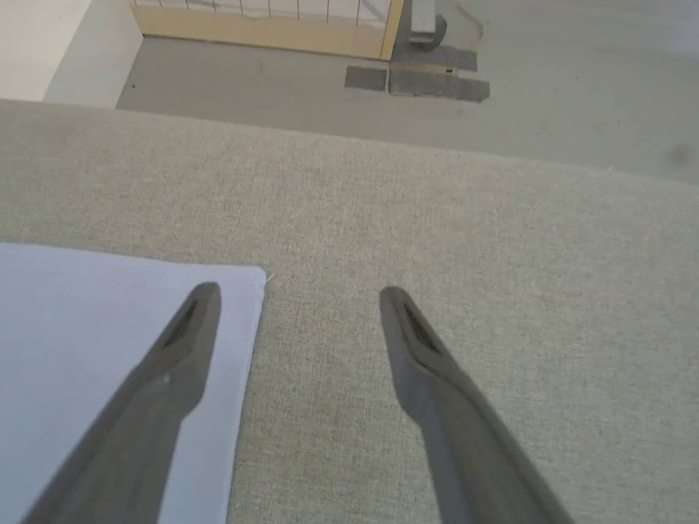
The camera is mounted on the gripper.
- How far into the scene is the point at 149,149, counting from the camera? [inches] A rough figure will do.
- About 10 inches from the camera.
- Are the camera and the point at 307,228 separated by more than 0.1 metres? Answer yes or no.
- Yes.
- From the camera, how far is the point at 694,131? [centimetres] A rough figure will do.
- It's about 74 centimetres away.
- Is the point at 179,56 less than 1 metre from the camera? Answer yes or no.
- Yes.
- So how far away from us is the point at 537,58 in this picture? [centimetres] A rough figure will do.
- It's 76 centimetres away.
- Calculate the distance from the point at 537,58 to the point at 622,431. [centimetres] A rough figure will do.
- Just about 73 centimetres.
